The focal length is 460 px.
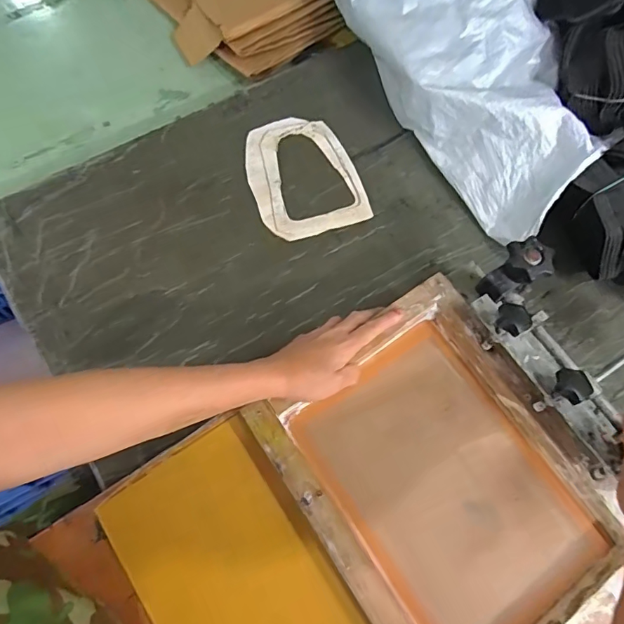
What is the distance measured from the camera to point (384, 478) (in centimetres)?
47.4

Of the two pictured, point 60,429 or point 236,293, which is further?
point 236,293

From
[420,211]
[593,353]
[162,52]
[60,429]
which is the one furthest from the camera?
[162,52]

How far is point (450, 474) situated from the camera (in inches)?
18.38

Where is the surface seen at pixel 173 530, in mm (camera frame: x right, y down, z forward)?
(-136, 215, 440)

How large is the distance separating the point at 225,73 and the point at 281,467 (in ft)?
2.198

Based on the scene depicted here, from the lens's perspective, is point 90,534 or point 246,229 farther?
point 246,229

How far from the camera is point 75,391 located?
330 mm

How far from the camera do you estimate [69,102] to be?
75.8 cm

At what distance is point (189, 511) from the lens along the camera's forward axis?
1.468 ft

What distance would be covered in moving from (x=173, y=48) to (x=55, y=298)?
509 millimetres

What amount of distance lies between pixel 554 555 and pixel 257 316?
0.407 meters

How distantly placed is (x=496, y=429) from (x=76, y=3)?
3.284ft

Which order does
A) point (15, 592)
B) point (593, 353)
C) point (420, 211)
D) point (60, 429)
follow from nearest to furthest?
point (15, 592) < point (60, 429) < point (593, 353) < point (420, 211)

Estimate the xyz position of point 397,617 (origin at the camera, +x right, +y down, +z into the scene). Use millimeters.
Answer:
(76, 273, 398)

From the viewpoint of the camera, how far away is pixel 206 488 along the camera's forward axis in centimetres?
45.7

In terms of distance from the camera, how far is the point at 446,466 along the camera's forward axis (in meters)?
0.471

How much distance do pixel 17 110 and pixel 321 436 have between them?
2.306 feet

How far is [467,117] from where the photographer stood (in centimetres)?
61.5

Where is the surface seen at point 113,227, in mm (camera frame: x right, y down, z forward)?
(-260, -108, 611)

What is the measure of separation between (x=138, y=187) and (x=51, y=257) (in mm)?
145

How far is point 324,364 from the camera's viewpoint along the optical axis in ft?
1.464

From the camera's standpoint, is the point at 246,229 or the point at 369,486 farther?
the point at 246,229
